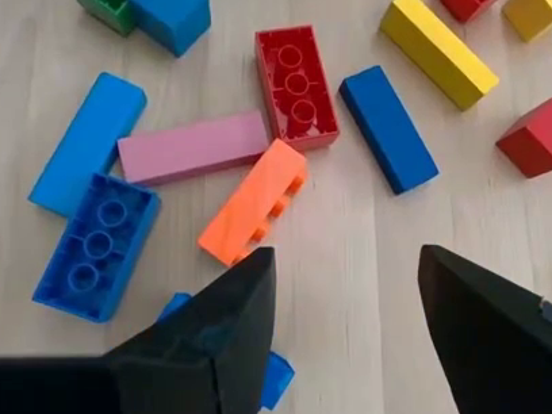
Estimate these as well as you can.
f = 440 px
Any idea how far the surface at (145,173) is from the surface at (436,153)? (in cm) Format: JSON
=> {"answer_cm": 16.4}
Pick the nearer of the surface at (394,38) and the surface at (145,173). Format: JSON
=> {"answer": "surface at (145,173)"}
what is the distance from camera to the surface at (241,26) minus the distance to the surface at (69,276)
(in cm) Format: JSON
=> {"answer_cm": 5.7}
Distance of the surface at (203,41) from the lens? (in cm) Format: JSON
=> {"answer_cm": 25.5}
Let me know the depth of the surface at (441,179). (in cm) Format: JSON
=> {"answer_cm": 25.2}
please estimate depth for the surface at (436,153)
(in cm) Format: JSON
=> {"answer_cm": 25.4}
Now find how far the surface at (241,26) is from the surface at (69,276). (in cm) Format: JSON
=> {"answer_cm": 16.6}
